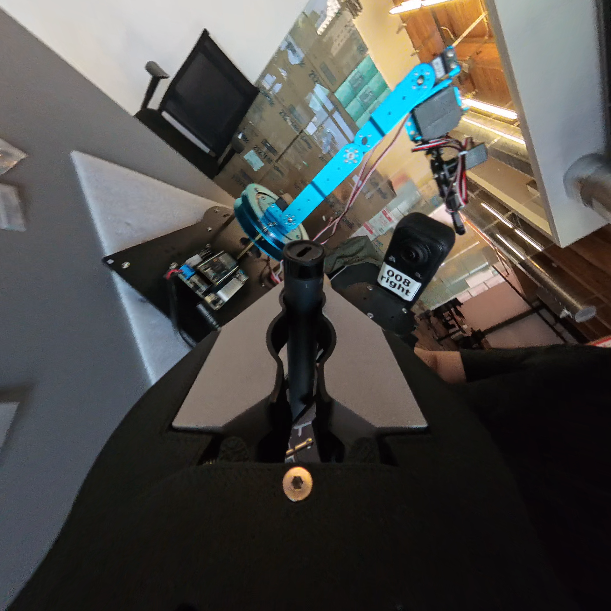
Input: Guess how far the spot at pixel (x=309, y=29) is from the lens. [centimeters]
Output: About 174.6 cm.
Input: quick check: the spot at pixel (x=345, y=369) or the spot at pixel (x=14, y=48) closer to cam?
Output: The closer one is the spot at pixel (x=345, y=369).
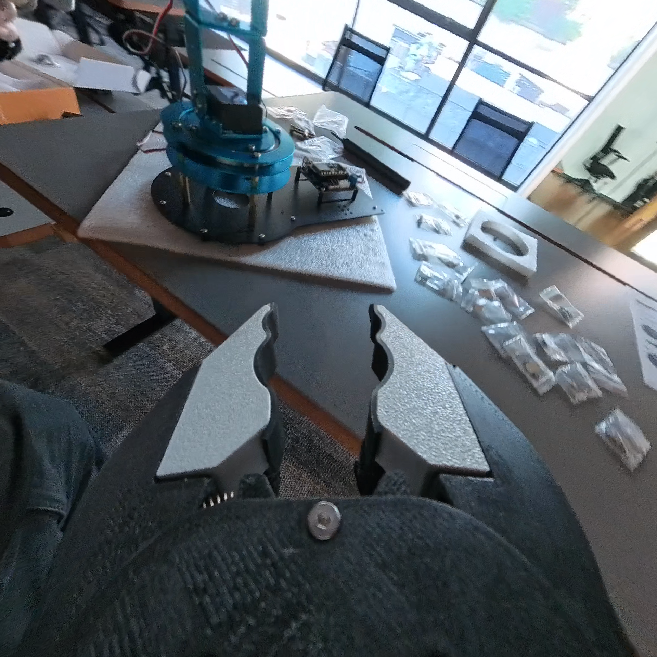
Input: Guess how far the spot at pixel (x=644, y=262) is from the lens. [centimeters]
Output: About 280.3 cm.
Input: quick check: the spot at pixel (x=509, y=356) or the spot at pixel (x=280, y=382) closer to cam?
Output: The closer one is the spot at pixel (x=280, y=382).
